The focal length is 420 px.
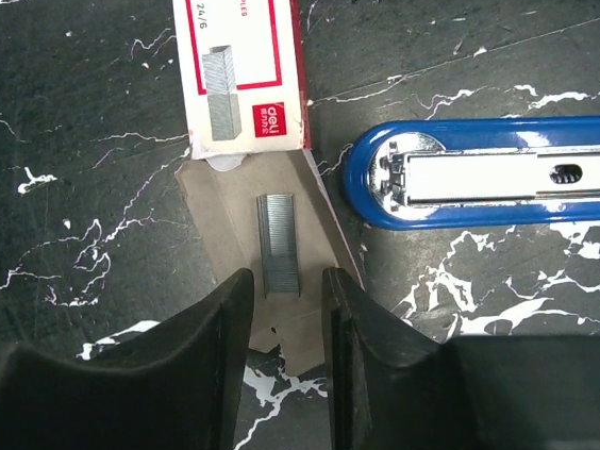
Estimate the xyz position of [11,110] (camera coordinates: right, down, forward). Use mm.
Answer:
(-106, -42, 155)

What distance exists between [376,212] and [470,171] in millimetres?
36

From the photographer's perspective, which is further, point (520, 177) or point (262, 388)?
point (262, 388)

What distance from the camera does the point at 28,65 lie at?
0.152 meters

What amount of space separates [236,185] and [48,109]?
0.246 ft

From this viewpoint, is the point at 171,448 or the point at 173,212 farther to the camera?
the point at 173,212

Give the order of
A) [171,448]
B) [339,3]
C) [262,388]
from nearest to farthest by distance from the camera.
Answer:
[171,448], [339,3], [262,388]

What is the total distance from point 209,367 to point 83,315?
99 millimetres

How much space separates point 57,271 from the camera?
6.41 inches

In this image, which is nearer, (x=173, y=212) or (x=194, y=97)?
(x=194, y=97)

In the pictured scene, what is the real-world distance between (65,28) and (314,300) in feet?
0.433

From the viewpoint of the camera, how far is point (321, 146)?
147 mm

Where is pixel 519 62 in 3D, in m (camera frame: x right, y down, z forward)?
(0.073, -0.054, 0.137)

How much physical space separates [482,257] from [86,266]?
148mm

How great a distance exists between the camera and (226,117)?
131 millimetres

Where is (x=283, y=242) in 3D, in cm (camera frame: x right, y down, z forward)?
(-0.6, 0.6, 15.2)

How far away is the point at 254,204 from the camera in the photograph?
151mm

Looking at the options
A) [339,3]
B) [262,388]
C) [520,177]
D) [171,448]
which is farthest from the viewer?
[262,388]

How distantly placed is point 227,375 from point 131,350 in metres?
0.044

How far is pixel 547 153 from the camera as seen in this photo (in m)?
0.114

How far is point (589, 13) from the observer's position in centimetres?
13.3

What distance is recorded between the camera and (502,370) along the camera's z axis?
0.035m

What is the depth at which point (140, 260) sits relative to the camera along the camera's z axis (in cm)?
15.9
